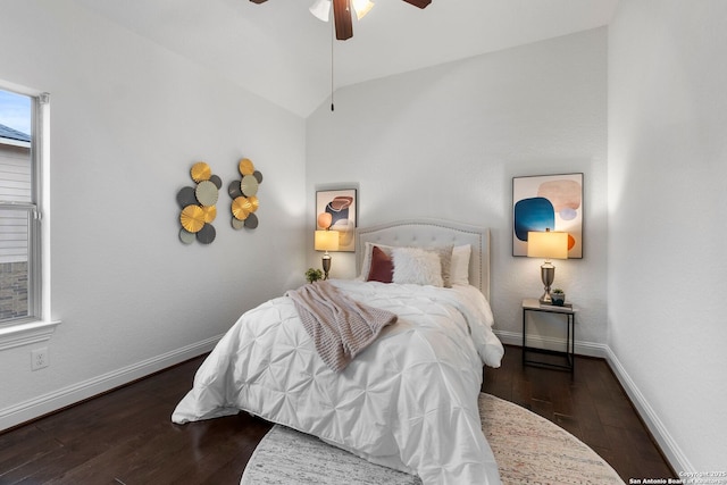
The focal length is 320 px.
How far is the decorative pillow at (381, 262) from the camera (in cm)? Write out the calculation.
Opposite edges: (378, 246), (378, 282)
Real size ≈ 36.8 cm
Size in pixels = 282 - 246 = 36 px
Depth = focal length * real size / size in pixels = 320 * 36.8 / 36 = 327.1 cm
